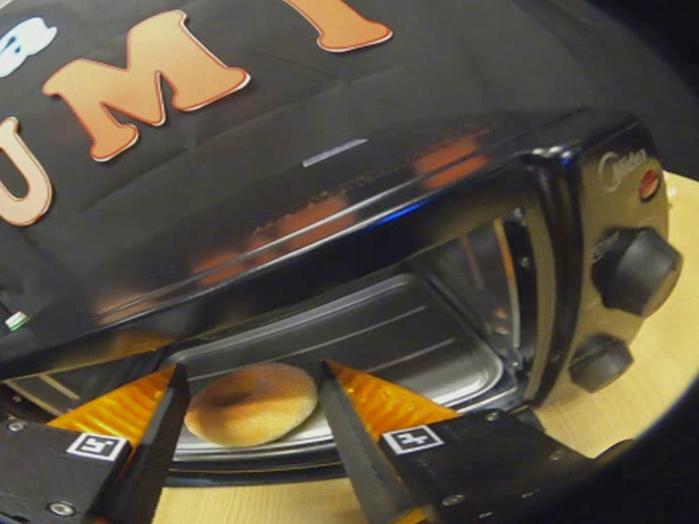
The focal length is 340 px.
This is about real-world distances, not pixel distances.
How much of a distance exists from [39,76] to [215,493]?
871 mm

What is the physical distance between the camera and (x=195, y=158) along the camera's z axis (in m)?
0.57

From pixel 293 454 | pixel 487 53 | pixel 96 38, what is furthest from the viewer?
pixel 487 53

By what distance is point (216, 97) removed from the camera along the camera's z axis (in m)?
0.52

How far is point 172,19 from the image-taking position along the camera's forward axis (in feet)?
1.35

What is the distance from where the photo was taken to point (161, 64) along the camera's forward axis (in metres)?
0.46

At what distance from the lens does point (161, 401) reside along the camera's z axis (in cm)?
10.1

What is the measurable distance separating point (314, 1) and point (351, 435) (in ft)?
2.34

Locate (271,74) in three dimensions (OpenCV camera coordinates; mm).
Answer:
(-116, -390, 515)

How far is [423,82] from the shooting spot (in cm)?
56.7

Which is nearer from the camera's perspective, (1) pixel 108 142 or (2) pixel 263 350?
(2) pixel 263 350

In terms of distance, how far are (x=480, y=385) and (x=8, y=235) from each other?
1010mm

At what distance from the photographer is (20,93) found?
384 millimetres

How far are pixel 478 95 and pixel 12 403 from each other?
0.84m

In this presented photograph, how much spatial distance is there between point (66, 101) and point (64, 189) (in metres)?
0.23

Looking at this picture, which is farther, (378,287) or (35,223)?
(35,223)

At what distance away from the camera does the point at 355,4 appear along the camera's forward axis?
18.37 inches

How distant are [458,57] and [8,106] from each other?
1003 millimetres

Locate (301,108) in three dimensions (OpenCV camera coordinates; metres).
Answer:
(-0.071, -0.320, 0.558)

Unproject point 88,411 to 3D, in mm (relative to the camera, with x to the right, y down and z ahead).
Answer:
(-83, 62, 80)

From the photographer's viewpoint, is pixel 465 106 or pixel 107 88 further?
pixel 465 106

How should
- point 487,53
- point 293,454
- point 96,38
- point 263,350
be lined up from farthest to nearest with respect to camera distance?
point 487,53
point 96,38
point 263,350
point 293,454

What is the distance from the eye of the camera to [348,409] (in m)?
0.11
